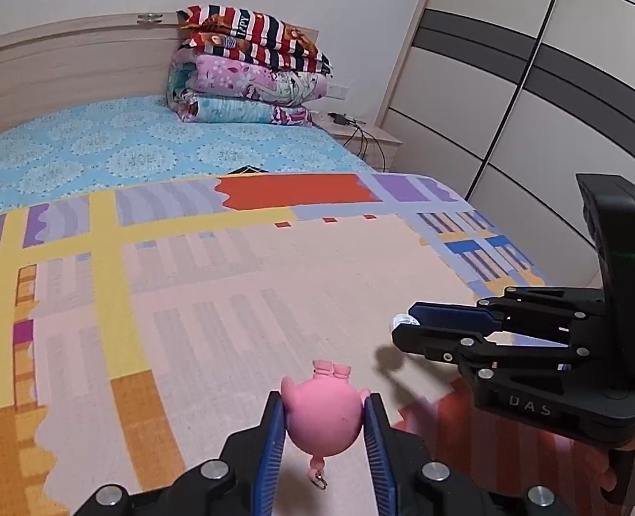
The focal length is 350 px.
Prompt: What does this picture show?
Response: A gripper holds a small pink toy above a bed with a colourful patterned cover, while a second black gripper reaches in from the right and folded bedding is stacked near the headboard.

Prompt: How far away from the viewer does the spot at pixel <182, 297> sit? Use a full sentence.
Response: Judging by eye, the spot at pixel <182, 297> is 0.219 meters from the camera.

Prompt: Estimate the real-world distance between the spot at pixel <182, 297> and the bed at <257, 281>. Use a full sentence.
Response: In the real scene, the spot at pixel <182, 297> and the bed at <257, 281> are separated by 0.056 meters, point to point.

Prompt: What's the camera depth reading for the bed at <257, 281>? Use a full sentence.
Response: From where the picture was taken, the bed at <257, 281> is about 0.249 meters away.

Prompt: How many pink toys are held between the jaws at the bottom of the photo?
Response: Just one

